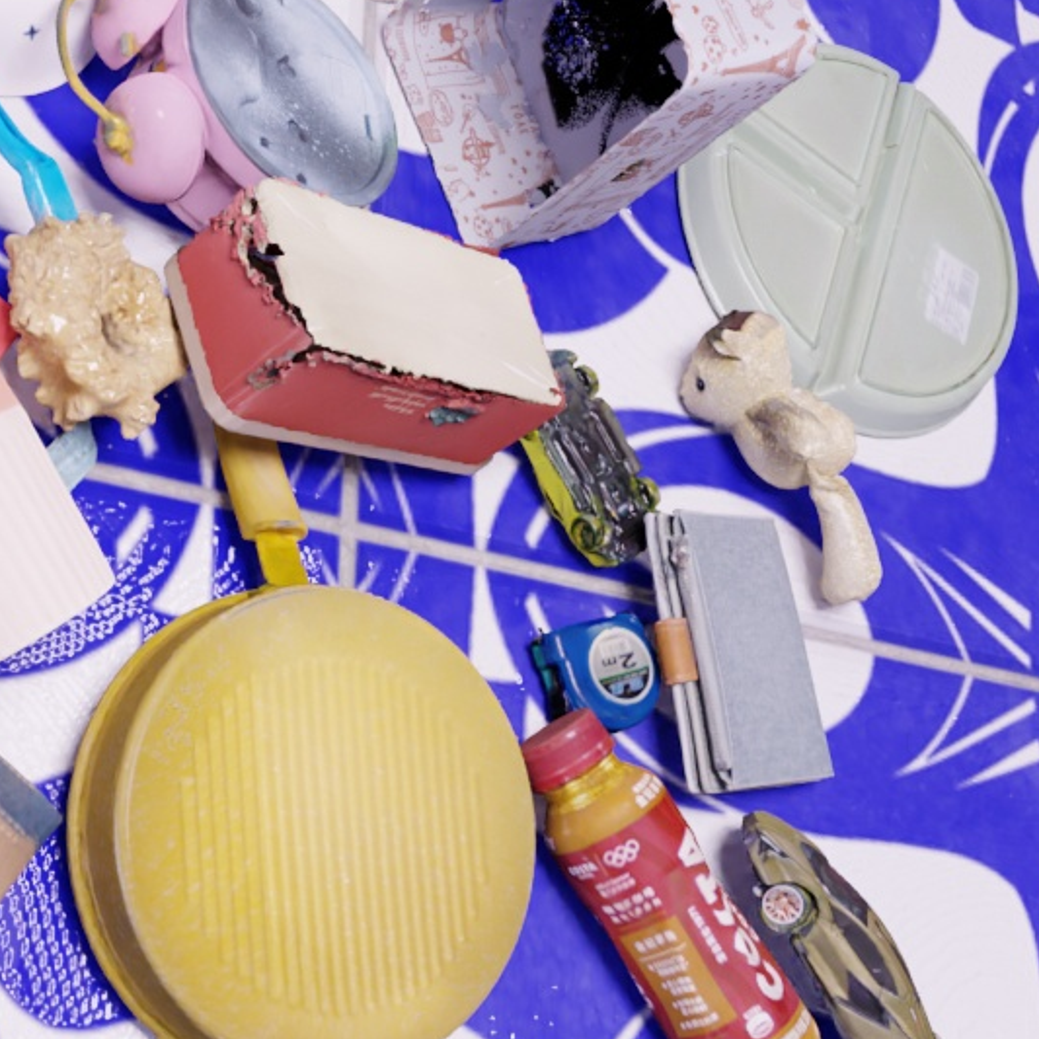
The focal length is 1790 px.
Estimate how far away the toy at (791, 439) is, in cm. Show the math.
Edge pixels: (704, 333), (881, 577)
Physical span ≈ 14.8 cm
Span in pixels = √((881 - 704)² + (577 - 333)²) = 301 px
Distance = focal length × physical span / span in pixels = 1790 × 14.8 / 301 = 88.0 cm
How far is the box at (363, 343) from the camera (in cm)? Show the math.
Edge pixels: (165, 272), (561, 409)
Physical span ≈ 17.3 cm
Span in pixels = √((561 - 165)² + (409 - 272)²) = 419 px
Distance = focal length × physical span / span in pixels = 1790 × 17.3 / 419 = 73.9 cm
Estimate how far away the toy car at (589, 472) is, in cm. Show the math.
Edge pixels: (549, 357), (644, 533)
Physical span ≈ 9.2 cm
Span in pixels = √((644 - 549)² + (533 - 357)²) = 200 px
Distance = focal length × physical span / span in pixels = 1790 × 9.2 / 200 = 82.3 cm
